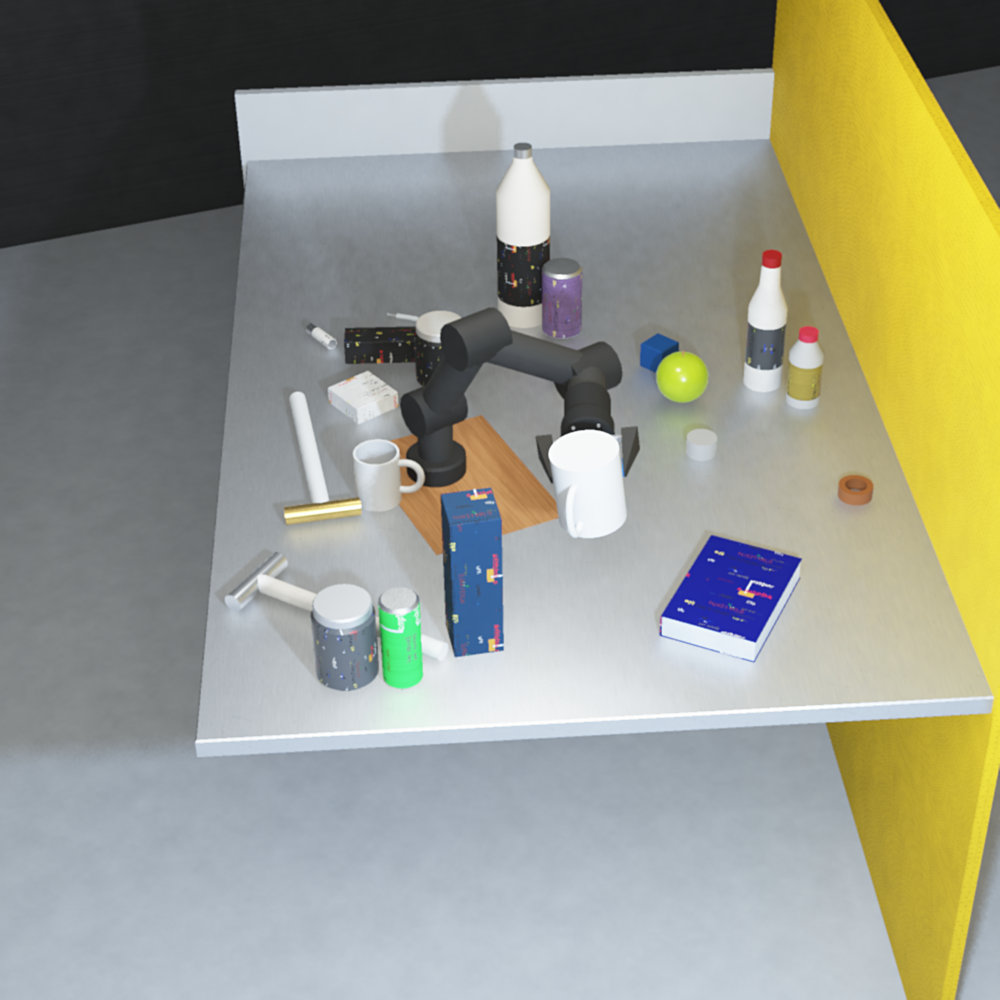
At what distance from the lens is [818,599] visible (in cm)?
265.2

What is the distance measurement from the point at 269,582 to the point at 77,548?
4.759 feet

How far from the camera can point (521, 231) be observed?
3.131m

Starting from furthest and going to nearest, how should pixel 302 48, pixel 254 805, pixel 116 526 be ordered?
pixel 302 48, pixel 116 526, pixel 254 805

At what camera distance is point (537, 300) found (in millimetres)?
3215

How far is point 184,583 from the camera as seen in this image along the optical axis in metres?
3.901

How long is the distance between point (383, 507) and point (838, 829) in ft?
3.488

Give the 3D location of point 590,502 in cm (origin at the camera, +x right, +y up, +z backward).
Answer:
(11.7, -0.3, -249.6)

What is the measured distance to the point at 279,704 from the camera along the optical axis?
2497mm

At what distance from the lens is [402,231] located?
11.536ft

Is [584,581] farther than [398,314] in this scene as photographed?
No

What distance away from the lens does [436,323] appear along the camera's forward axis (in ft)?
10.005

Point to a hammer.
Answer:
[314,475]

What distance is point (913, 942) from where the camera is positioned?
2972 millimetres

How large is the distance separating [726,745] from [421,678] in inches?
44.28

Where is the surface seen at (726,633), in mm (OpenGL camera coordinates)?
(298, -175, -2544)

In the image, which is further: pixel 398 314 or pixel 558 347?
pixel 398 314

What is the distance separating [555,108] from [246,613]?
58.61 inches
